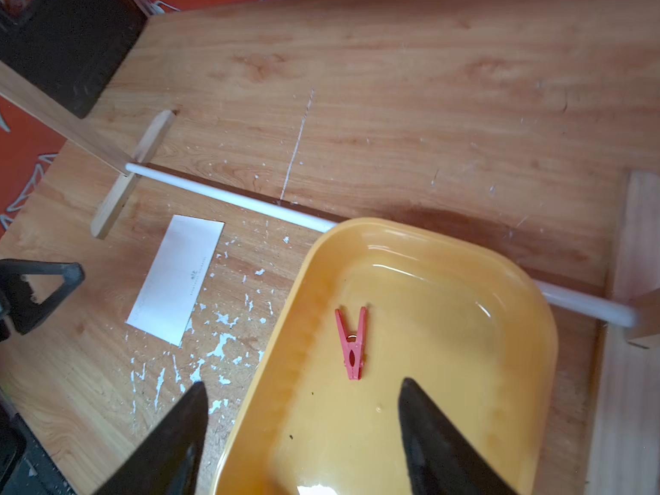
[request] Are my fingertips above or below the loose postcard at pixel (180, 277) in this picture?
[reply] below
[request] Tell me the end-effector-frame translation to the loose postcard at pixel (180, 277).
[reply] left by 16.0 centimeters; down by 12.2 centimeters; forward by 23.7 centimeters
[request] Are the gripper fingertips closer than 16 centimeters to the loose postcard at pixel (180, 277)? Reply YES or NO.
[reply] NO
